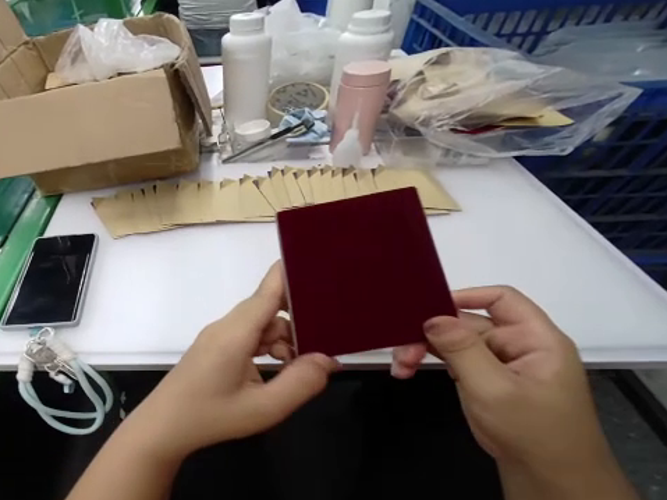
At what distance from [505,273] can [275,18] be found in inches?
24.02

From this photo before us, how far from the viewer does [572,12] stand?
1.167 meters

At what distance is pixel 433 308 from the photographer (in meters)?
0.266

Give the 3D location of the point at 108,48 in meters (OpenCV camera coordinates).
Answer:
(-0.286, -0.355, 0.541)

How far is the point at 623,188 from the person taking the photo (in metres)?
0.890

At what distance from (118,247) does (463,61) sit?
0.568 m

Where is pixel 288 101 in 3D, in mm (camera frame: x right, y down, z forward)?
(-75, -311, 740)

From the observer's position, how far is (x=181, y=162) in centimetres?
54.3

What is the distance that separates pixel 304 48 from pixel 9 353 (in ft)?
2.253

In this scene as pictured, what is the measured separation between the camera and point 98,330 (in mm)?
360

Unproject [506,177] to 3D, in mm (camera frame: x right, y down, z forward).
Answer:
(187, -112, 641)

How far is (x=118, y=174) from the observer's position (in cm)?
52.7

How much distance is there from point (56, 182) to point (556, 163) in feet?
2.387

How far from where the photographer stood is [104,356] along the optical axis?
345mm

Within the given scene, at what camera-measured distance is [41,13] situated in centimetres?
193.1

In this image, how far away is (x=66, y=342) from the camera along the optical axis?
0.338m
